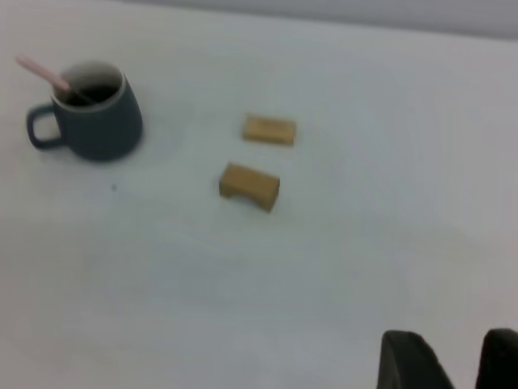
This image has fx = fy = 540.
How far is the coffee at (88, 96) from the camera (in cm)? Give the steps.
Real size ≈ 5.9 cm
Opposite edges: (65, 102), (118, 89)
Size in pixels = sqrt((118 - 65)^2 + (102 - 89)^2) = 55 px
Distance = focal length * real size / size in pixels = 540 * 5.9 / 55 = 57.9 cm
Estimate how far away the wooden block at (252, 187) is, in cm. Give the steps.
Real size ≈ 6.4 cm
Opposite edges: (222, 176), (277, 196)
Size in pixels = sqrt((277 - 222)^2 + (196 - 176)^2) = 59 px
Distance = focal length * real size / size in pixels = 540 * 6.4 / 59 = 58.6 cm
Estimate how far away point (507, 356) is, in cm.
11.1
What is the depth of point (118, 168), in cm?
63.4
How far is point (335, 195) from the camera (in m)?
0.614
